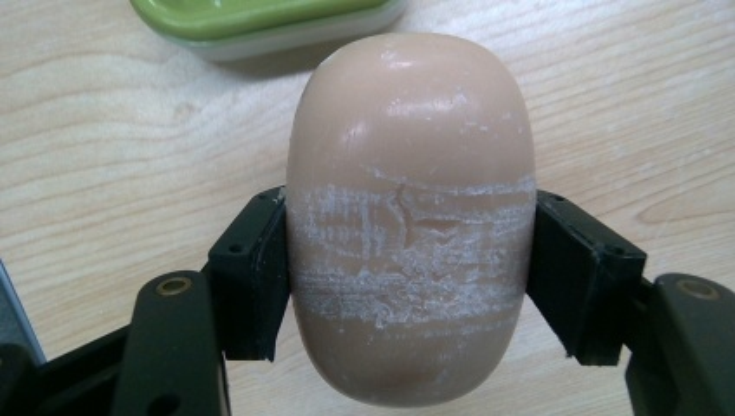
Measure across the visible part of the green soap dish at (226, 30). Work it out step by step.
True size ~ 7.3 cm
Opposite edges: (155, 30), (377, 30)
Apparent size = 377 - 155 = 222 px
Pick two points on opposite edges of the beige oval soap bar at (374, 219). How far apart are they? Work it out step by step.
True size ~ 5.1 cm
Opposite edges: (286, 219), (533, 219)
Apparent size = 533 - 286 = 247 px
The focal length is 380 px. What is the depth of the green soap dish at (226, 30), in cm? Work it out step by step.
Depth = focal length * true size / apparent size = 380 * 7.3 / 222 = 12.5 cm
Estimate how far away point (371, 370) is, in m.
0.076
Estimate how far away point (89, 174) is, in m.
0.153
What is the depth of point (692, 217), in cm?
16.1
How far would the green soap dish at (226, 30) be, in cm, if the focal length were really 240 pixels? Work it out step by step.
Depth = focal length * true size / apparent size = 240 * 7.3 / 222 = 7.9 cm
